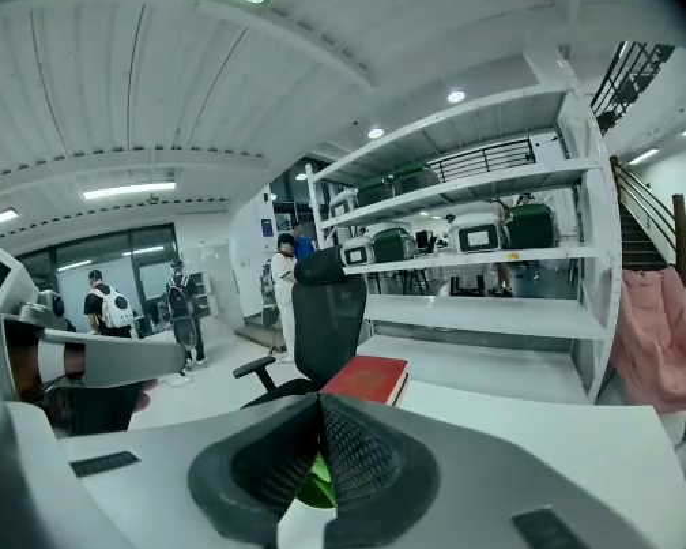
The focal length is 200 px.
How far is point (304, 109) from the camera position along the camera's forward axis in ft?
6.695

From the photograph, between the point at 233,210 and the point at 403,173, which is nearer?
the point at 403,173

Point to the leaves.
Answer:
[320, 480]

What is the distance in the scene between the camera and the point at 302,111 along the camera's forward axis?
2060mm

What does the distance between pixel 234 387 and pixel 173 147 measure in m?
2.932

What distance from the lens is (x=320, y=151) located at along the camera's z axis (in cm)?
623.1

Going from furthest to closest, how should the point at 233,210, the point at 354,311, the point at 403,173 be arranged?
the point at 233,210, the point at 403,173, the point at 354,311

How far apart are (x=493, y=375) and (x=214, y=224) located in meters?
4.999

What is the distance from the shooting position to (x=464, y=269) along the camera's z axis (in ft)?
8.880

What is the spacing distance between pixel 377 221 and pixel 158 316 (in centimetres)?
408.9

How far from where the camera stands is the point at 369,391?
1.418 ft

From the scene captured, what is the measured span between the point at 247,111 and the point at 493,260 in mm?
2625

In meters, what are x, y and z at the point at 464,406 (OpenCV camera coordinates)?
(0.289, 0.295, 0.388)

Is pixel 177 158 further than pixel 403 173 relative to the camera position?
Yes

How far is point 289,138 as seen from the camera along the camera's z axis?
8.483ft

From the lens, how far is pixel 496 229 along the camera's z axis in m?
1.085

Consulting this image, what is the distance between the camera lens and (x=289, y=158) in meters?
2.700

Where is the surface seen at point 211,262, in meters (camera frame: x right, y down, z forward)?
(-2.488, -0.272, 3.450)
